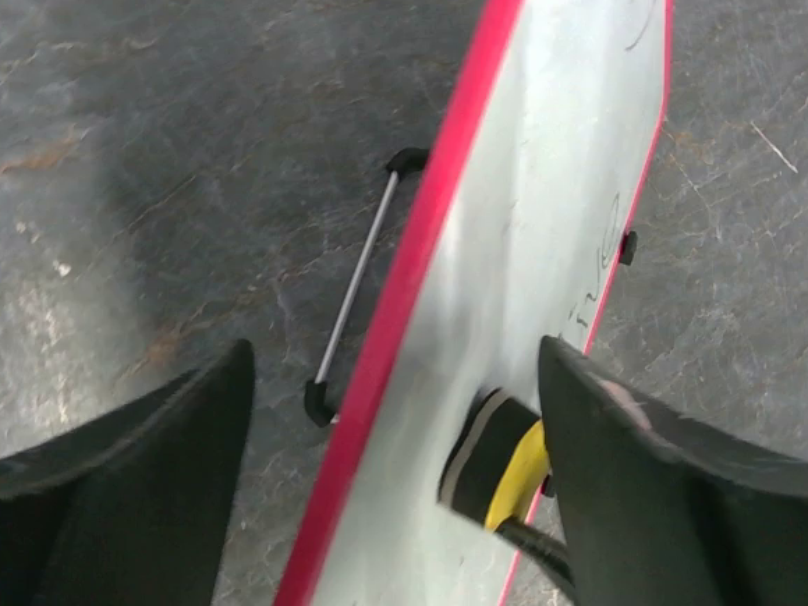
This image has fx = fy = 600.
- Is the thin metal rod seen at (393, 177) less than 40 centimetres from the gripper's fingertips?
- Yes.
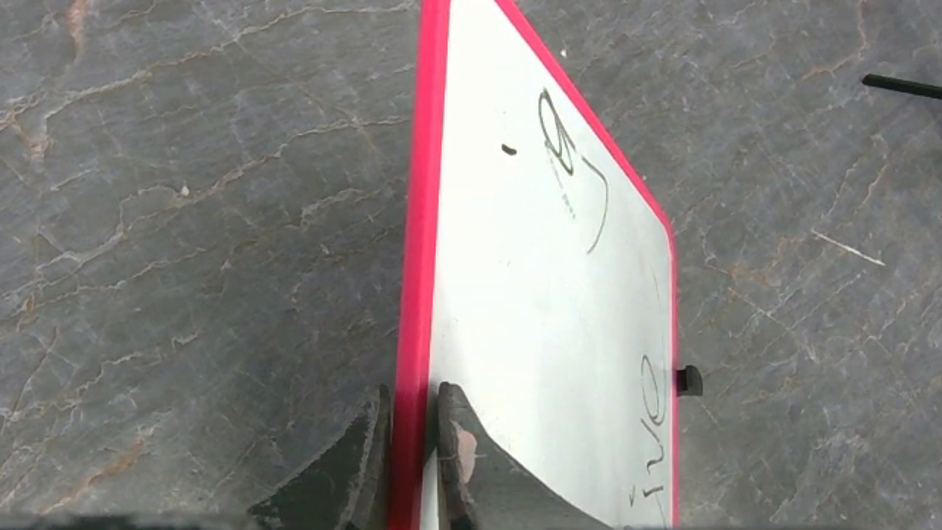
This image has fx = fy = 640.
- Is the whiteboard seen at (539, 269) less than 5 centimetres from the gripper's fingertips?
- No.
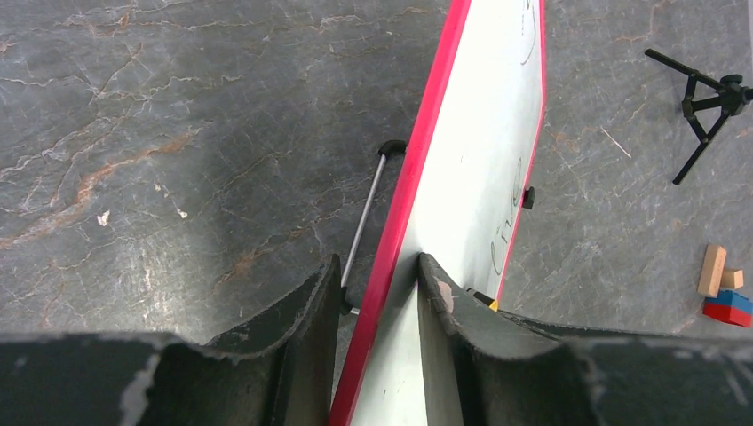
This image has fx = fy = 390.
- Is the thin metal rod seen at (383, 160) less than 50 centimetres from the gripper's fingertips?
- Yes.
